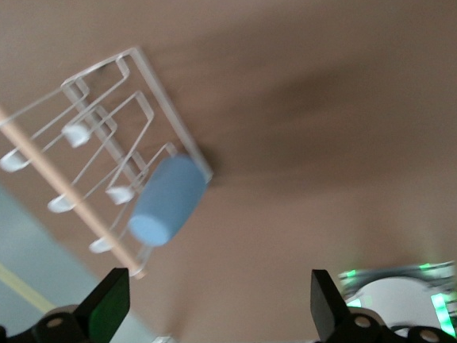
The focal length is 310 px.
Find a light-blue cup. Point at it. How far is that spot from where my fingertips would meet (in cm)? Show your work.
Where the fingertips would meet: pixel (221, 274), depth ≈ 16.4 cm
Light-blue cup: pixel (176, 186), depth ≈ 39.7 cm
Forward = object depth - fingertip depth = 39.7 - 16.4 = 23.3 cm
Right of the fingertips ≈ -7.3 cm
Down from the fingertips ≈ -2.5 cm
Straight-line distance = √(forward² + right² + down²) = √(23.3² + (-7.3)² + (-2.5)²) = 24.5 cm
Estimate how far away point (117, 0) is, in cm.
36.7
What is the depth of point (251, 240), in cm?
57.6
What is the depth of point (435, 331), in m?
0.094
